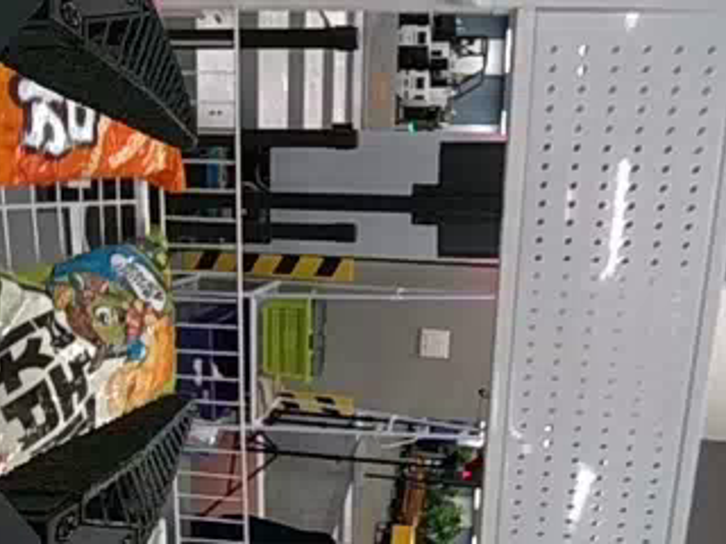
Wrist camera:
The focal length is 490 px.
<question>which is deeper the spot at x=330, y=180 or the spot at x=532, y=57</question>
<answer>The farther one is the spot at x=330, y=180.</answer>
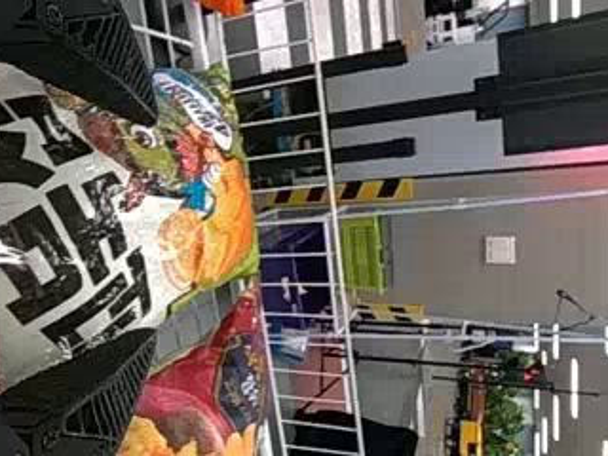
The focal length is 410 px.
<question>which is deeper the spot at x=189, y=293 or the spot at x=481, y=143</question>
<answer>The farther one is the spot at x=481, y=143.</answer>
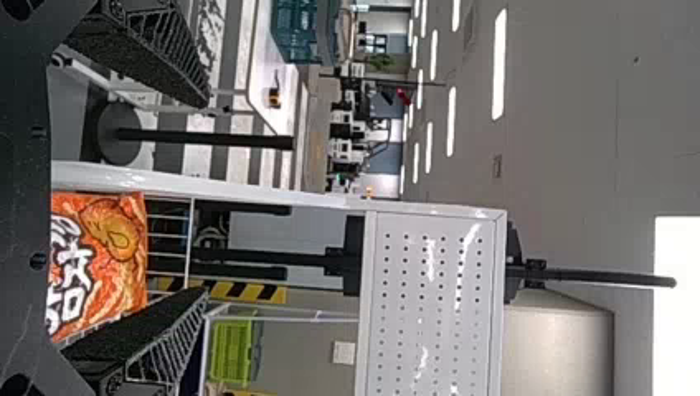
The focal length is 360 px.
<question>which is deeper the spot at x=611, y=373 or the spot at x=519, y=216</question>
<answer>The farther one is the spot at x=519, y=216.</answer>
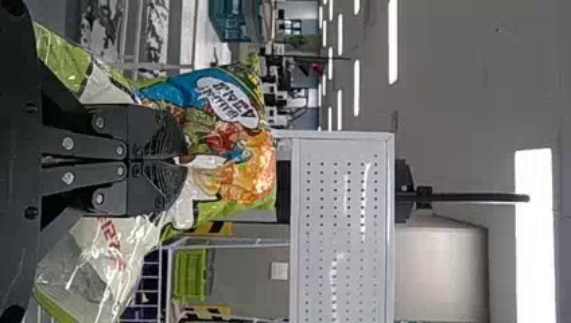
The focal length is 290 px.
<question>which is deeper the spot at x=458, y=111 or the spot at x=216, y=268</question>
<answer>The farther one is the spot at x=458, y=111.</answer>
